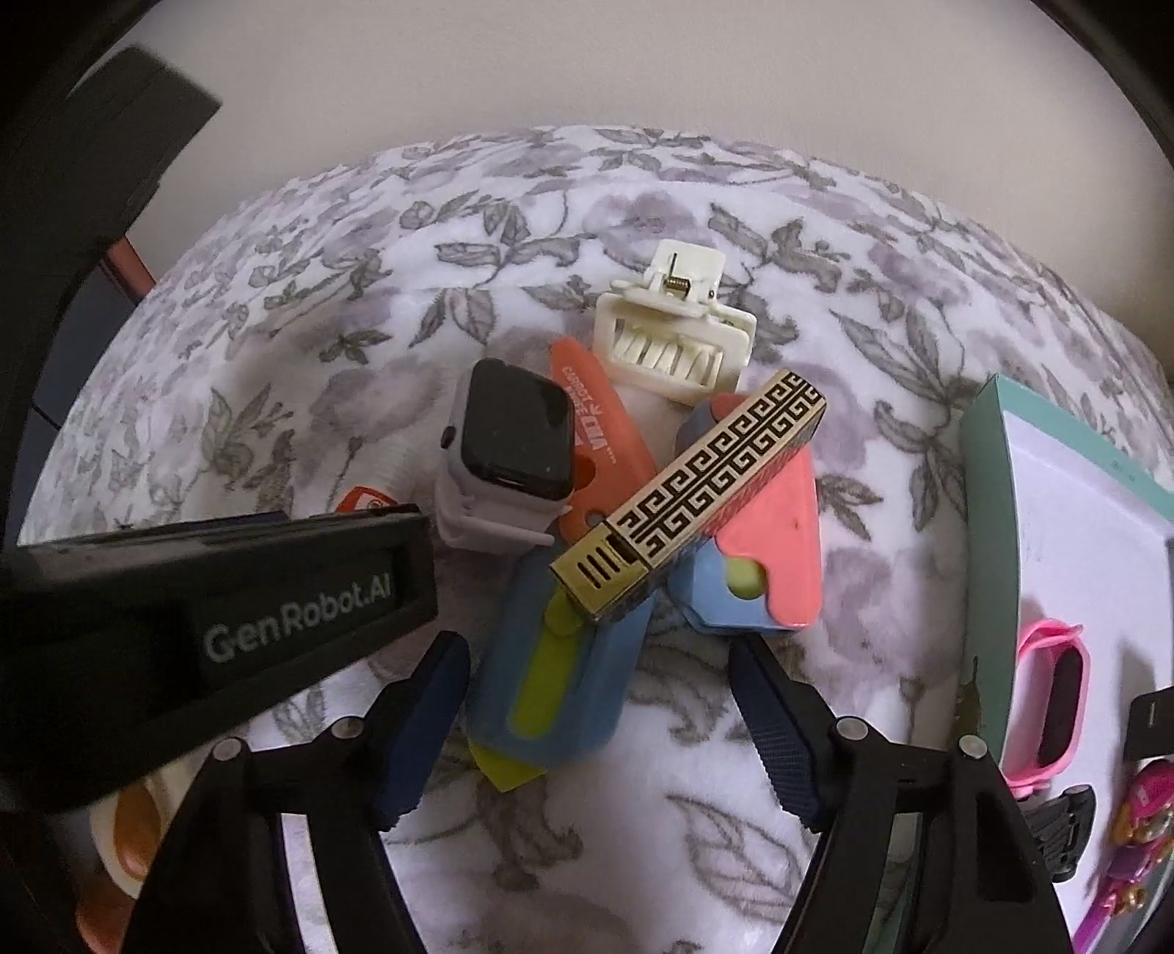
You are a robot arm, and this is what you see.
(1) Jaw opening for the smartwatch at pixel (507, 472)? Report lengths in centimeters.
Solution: 3.2
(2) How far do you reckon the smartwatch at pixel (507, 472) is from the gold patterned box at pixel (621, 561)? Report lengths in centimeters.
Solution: 3.3
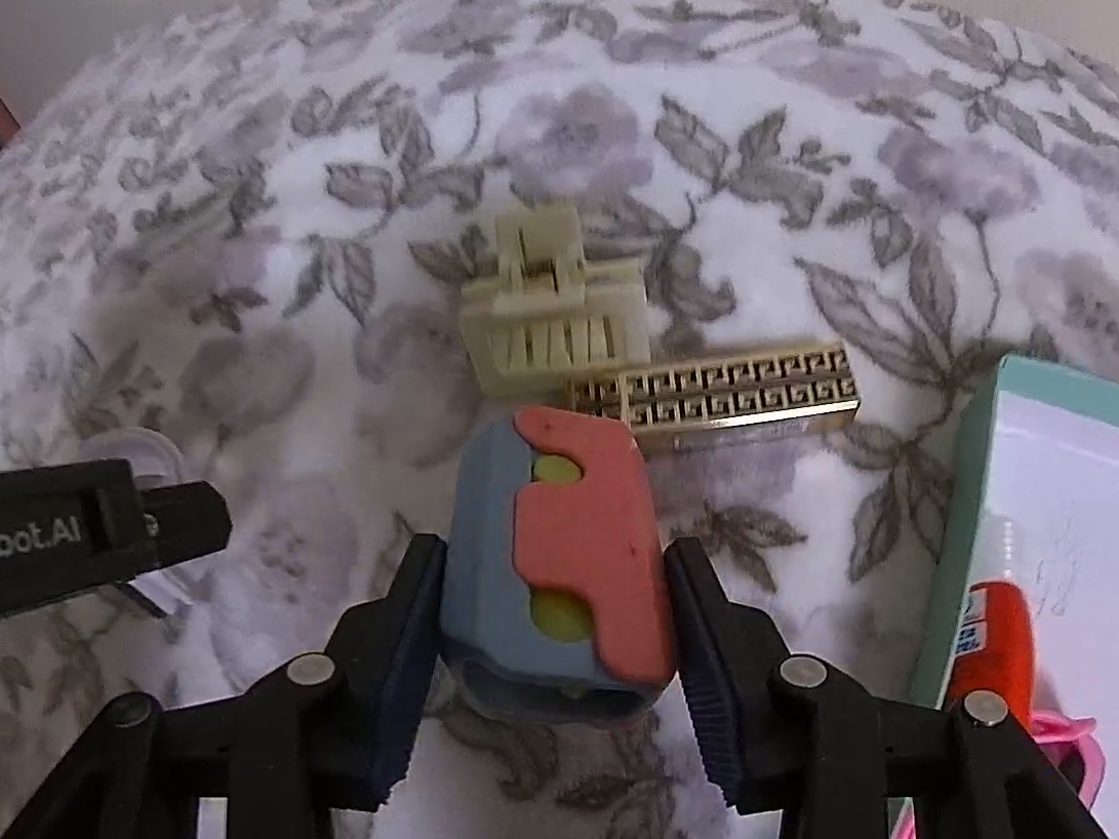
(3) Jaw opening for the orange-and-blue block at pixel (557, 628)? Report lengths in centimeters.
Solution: 3.8
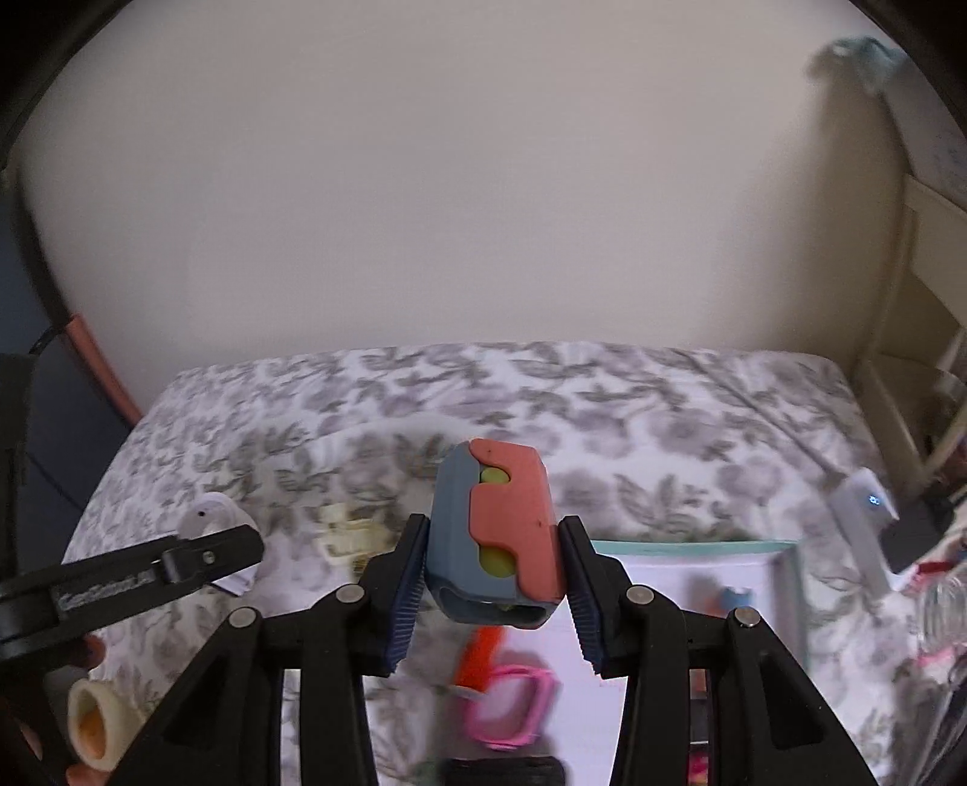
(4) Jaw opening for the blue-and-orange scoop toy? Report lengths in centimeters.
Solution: 4.0
